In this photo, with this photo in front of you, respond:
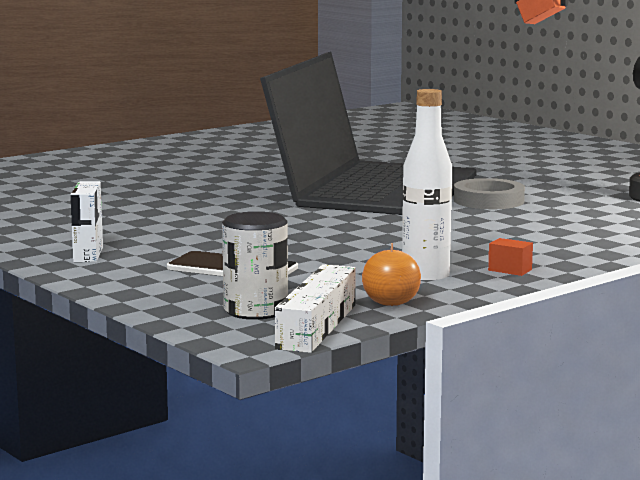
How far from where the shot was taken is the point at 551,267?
1851 mm

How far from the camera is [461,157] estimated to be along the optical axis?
99.80 inches

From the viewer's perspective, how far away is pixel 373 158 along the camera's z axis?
2.527 meters

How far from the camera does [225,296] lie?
165.3 cm

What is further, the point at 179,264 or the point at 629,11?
the point at 629,11

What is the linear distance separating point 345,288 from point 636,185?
28.77 inches

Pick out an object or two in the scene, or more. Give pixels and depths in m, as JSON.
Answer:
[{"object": "bottle", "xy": [428, 192], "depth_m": 1.767}, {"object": "laptop", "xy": [329, 144], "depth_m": 2.334}]

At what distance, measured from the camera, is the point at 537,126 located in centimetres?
282.9

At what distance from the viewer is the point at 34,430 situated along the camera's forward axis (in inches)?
128.82

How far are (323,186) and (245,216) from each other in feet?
1.990

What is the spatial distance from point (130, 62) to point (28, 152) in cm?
47.1

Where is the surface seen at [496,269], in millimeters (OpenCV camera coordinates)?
(222, 37, 1830)

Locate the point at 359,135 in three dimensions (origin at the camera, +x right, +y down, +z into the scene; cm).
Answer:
(7.4, -19.7, 273.7)

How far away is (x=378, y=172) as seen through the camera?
2351mm

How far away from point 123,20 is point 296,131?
2.859 meters

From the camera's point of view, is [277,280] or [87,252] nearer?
[277,280]

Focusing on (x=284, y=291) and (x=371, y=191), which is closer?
(x=284, y=291)

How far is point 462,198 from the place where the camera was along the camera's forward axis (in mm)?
2178
